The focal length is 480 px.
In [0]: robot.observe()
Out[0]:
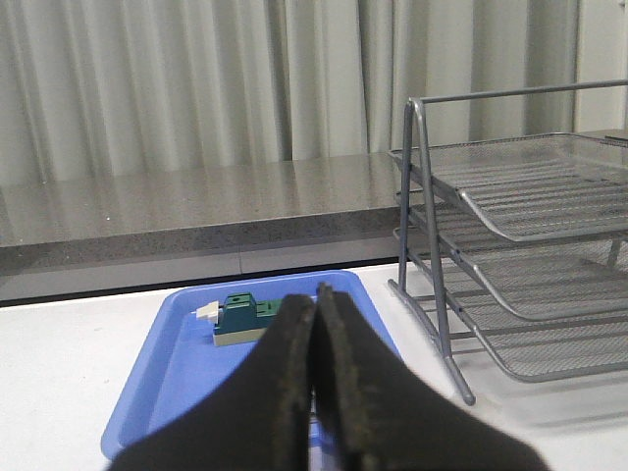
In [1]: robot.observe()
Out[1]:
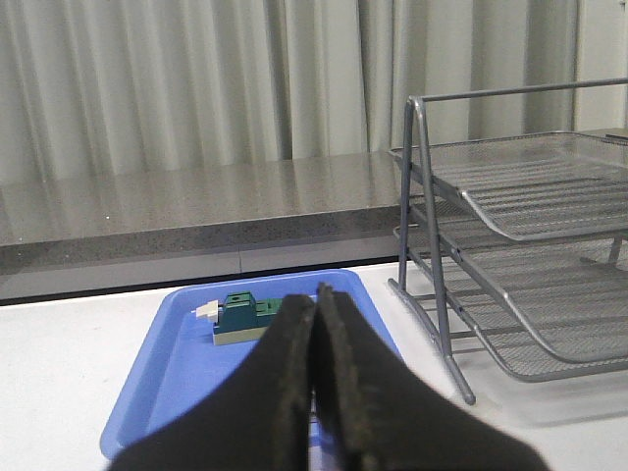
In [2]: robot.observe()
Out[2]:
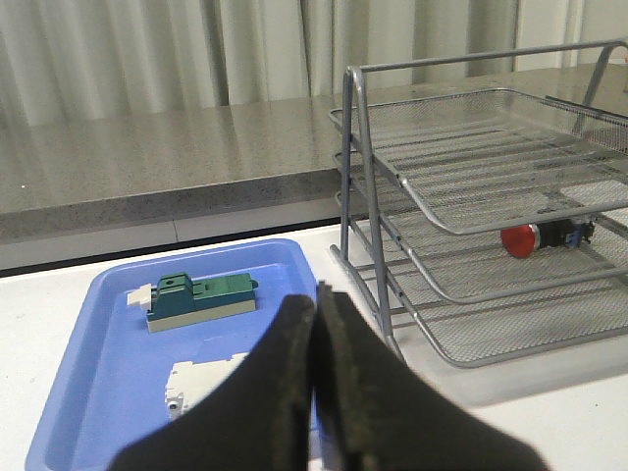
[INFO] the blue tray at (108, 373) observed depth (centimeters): 47.1
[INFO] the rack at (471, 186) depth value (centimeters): 47.5
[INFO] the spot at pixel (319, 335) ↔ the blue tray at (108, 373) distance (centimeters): 43.5
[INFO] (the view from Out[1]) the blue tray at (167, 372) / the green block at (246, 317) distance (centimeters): 9.9
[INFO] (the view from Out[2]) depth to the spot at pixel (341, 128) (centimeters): 55.9
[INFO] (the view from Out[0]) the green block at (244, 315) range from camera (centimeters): 54.6
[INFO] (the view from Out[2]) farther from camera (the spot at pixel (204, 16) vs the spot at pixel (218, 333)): spot at pixel (204, 16)
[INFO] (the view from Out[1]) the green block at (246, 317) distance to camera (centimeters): 54.6
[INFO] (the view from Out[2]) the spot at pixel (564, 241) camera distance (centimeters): 44.3
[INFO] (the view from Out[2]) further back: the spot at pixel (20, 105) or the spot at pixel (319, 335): spot at pixel (20, 105)
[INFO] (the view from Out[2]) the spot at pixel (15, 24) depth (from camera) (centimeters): 102.6
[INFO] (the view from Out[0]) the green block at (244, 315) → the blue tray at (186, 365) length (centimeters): 7.9
